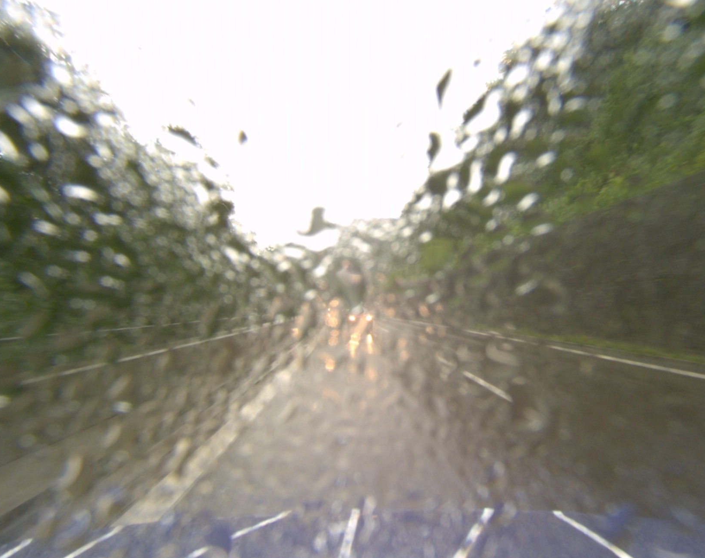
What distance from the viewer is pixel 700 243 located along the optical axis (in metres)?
10.0

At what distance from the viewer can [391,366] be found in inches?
372

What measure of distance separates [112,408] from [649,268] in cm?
1359

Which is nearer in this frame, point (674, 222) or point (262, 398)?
point (262, 398)

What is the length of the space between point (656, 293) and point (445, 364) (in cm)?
618

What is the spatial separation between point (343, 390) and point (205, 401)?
252 centimetres

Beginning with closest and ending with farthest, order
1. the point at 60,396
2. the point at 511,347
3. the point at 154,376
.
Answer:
1. the point at 60,396
2. the point at 154,376
3. the point at 511,347

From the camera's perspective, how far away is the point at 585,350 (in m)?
11.8

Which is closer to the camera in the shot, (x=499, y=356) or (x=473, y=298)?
(x=499, y=356)

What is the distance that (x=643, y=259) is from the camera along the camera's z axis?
466 inches

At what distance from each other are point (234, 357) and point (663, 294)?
1164cm

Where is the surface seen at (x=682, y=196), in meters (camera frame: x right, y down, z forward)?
(9.41, -2.31, 11.35)

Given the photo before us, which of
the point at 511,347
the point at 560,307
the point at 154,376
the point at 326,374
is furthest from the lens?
the point at 560,307

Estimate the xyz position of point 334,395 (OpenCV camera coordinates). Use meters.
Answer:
(-0.33, 2.10, 6.91)

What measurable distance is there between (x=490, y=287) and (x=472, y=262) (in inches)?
231

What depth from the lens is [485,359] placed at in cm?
1097

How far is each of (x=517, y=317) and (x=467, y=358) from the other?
924cm

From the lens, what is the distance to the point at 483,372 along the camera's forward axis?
892 cm

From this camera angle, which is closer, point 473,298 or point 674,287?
point 674,287

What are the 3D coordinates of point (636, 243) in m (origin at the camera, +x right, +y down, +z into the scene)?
(9.04, -1.10, 12.54)

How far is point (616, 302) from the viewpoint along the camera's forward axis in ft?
40.6

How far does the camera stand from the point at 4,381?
721 centimetres

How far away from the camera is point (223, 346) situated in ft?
31.3
